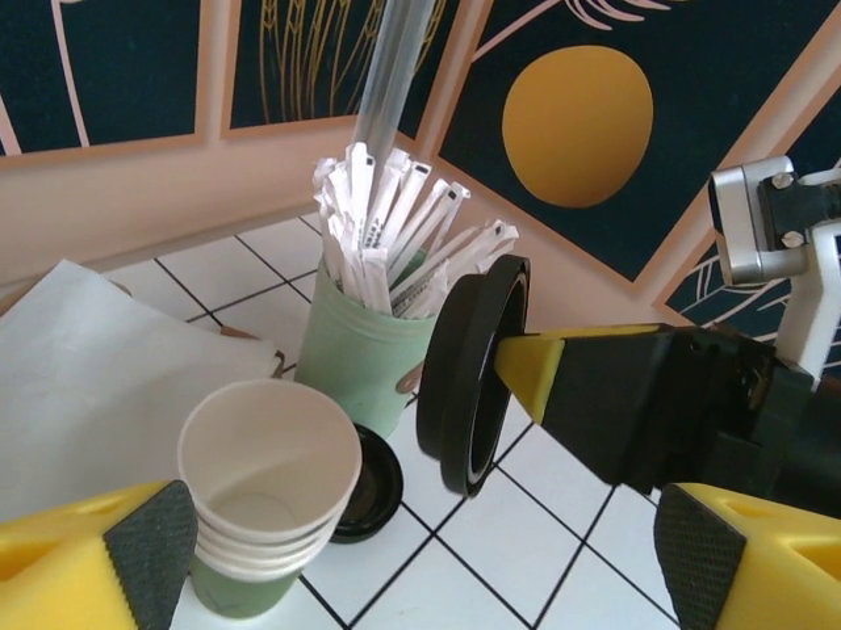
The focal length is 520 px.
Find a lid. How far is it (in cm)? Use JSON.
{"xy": [377, 492], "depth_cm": 39.9}
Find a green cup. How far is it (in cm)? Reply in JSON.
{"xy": [363, 355], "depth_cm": 37.7}
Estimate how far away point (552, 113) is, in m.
0.601
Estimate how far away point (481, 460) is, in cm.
20.0
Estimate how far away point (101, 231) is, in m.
0.522
